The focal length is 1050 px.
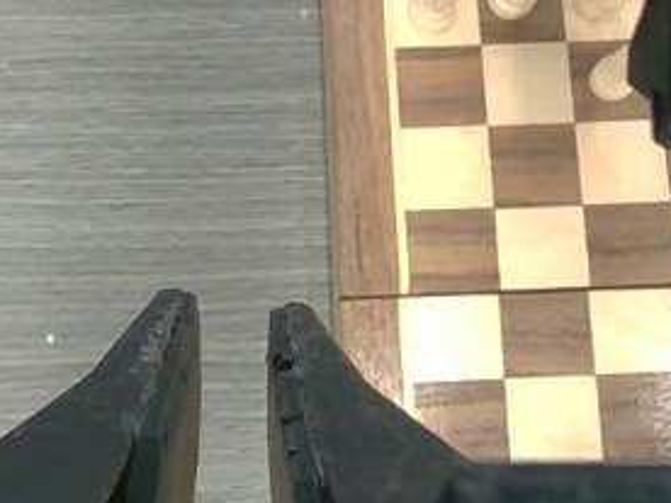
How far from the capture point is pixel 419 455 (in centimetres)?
8.9

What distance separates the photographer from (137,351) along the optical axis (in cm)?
11.7

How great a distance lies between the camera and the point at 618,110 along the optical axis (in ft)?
1.24

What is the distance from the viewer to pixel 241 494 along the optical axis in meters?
0.38

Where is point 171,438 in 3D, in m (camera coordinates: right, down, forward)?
(-0.017, 0.019, 0.108)

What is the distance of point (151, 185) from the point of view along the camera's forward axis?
39.1cm

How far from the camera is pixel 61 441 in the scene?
0.09 m

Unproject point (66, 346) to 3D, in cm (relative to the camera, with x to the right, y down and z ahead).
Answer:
(-9.9, 3.5, 38.1)

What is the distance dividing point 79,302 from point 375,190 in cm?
11.7

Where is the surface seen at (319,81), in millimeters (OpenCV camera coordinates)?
(-7, -65, 400)

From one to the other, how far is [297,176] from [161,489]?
303mm

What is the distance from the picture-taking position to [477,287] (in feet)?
1.20

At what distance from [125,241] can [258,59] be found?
8.6cm

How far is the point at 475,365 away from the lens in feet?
1.19

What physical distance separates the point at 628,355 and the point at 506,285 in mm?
47

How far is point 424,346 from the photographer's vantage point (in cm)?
36.3
